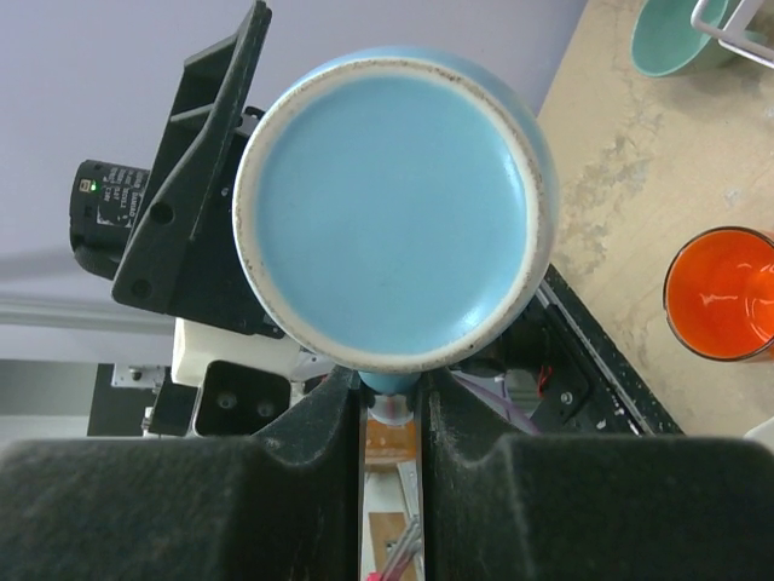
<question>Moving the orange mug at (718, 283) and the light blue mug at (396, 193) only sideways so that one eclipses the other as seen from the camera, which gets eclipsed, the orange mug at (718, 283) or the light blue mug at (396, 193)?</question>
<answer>the orange mug</answer>
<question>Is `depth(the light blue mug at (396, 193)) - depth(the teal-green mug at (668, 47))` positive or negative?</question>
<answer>negative</answer>
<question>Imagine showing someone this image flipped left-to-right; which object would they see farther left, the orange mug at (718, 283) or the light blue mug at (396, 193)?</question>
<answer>the orange mug</answer>
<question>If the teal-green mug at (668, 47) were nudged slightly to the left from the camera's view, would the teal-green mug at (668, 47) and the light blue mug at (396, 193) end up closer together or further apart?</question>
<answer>closer together</answer>
